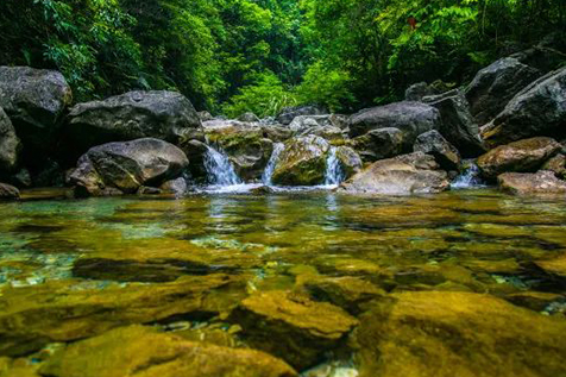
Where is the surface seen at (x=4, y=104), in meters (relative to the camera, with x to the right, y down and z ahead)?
(-5.12, -1.55, 6.59)

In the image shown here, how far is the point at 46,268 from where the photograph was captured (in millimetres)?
2062

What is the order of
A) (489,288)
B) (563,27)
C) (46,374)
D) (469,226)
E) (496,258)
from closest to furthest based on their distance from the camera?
(46,374)
(489,288)
(496,258)
(469,226)
(563,27)

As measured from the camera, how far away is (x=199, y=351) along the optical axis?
1.08 m

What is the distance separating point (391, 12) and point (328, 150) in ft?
22.0

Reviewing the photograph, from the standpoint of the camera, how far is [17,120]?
6752 mm

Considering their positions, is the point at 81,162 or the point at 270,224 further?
the point at 81,162

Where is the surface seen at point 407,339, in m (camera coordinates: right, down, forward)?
(0.40, 0.49, 1.25)

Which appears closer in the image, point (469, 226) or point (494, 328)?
point (494, 328)

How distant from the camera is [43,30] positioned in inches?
315

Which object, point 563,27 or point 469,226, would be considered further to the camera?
point 563,27

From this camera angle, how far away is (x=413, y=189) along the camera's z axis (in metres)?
6.68

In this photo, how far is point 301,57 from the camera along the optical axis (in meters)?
30.1

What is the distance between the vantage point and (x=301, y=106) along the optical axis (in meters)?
17.3

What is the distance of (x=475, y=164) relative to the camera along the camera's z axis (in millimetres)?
8320

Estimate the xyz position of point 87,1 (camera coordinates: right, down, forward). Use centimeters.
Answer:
(-447, -427, 822)

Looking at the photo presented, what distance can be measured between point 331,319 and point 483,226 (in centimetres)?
246

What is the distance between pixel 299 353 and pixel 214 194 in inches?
236

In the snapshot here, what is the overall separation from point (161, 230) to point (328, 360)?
2.40 metres

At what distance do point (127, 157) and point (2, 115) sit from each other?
2.10m

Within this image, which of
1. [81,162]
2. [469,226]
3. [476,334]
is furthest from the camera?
[81,162]

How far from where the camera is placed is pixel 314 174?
8.35m

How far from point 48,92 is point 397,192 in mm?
6797
